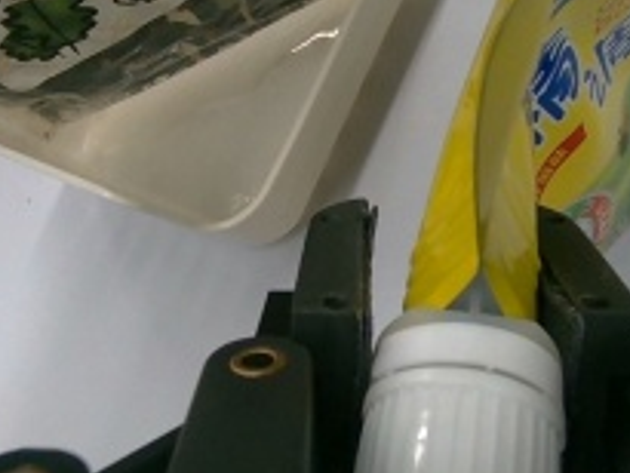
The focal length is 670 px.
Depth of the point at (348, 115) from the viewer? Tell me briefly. The distance between the lens and the point at (348, 115) is 28 cm.
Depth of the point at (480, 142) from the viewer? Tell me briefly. The distance between the lens and the point at (480, 142) is 8 cm.
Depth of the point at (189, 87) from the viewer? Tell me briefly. The distance between the lens and the point at (189, 87) is 32 cm.
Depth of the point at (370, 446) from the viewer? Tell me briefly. The distance between the lens and the point at (370, 446) is 7 cm.
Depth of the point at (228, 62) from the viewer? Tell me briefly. The distance between the lens and the point at (228, 62) is 31 cm.
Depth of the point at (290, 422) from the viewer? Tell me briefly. The distance between the lens and the point at (290, 422) is 7 cm.
